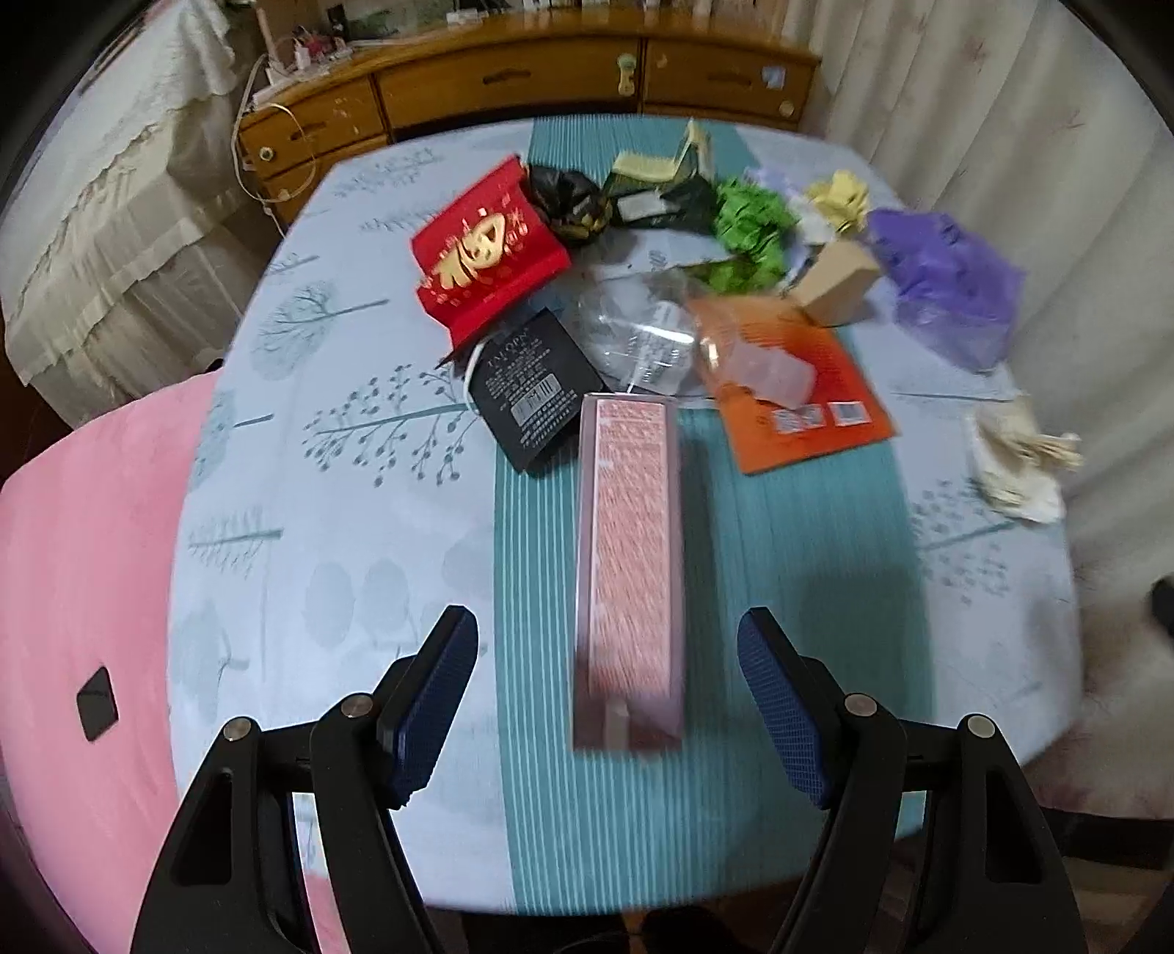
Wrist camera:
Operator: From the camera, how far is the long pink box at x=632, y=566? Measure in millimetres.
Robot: 156 millimetres
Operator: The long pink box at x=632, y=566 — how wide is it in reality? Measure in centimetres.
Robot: 3.8 centimetres
